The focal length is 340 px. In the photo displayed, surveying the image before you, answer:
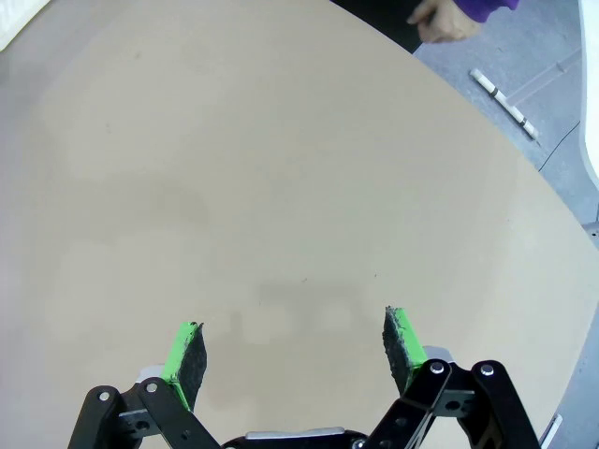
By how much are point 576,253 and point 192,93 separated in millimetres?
477

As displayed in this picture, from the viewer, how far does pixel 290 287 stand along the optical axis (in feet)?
0.851

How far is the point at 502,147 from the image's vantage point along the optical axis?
1.053 ft

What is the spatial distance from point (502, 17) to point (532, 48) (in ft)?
0.893

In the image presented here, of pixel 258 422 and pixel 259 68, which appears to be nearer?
pixel 258 422

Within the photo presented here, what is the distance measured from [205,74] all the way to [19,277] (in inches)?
9.67

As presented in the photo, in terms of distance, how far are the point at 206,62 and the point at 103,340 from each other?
25.4 cm

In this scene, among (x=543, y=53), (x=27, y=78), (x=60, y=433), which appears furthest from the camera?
(x=543, y=53)

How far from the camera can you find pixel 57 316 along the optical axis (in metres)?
0.221

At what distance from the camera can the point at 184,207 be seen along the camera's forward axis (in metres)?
0.253

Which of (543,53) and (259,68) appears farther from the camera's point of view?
(543,53)

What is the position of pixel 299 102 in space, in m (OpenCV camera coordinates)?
(0.000, -0.113, 0.281)

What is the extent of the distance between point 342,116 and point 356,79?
0.045 meters

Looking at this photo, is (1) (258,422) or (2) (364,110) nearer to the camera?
(1) (258,422)

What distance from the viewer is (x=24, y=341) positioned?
211 mm

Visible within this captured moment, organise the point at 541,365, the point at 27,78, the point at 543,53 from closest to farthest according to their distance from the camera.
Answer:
the point at 27,78
the point at 541,365
the point at 543,53

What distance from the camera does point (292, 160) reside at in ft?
0.894

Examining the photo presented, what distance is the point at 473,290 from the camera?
290 mm

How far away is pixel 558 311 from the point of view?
0.311 metres

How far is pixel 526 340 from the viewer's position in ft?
0.973

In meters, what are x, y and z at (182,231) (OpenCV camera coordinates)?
(-0.091, 0.001, 0.250)

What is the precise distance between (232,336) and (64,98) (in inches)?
10.45

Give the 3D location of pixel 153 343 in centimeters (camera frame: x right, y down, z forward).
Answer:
(-11.4, 8.8, 23.5)
